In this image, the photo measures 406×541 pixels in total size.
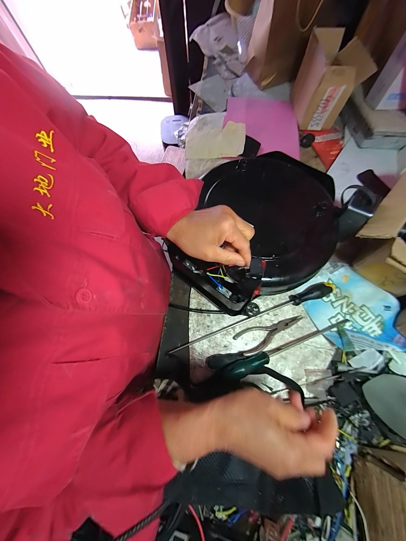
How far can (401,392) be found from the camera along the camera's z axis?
12.87 inches

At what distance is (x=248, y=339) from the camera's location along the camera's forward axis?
429mm

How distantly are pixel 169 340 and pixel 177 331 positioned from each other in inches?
1.01

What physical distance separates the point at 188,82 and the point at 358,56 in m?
1.428

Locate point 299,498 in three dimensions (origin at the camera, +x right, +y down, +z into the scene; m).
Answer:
(0.128, 0.300, 0.267)

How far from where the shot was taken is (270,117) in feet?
2.005

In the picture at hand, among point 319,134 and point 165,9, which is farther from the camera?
point 165,9

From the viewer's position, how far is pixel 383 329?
0.406 meters

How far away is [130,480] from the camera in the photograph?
203 mm

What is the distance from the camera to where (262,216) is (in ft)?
1.277

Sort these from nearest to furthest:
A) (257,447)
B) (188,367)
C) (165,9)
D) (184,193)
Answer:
1. (257,447)
2. (184,193)
3. (188,367)
4. (165,9)

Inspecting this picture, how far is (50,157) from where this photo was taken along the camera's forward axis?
0.182 metres

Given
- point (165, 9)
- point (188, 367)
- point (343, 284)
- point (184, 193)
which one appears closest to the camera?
point (184, 193)

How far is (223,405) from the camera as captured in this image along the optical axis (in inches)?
8.76

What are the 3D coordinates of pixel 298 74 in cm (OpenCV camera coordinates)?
(31.6, -64.7, 63.8)

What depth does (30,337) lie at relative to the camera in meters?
0.153

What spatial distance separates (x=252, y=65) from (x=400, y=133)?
525mm

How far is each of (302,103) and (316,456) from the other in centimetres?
96.6

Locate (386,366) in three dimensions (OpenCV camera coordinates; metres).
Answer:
(0.364, 0.191, 0.395)

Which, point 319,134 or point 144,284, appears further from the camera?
point 319,134

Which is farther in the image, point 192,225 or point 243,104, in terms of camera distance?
point 243,104

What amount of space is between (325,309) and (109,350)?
0.439 m

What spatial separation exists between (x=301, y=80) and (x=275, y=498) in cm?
104.8
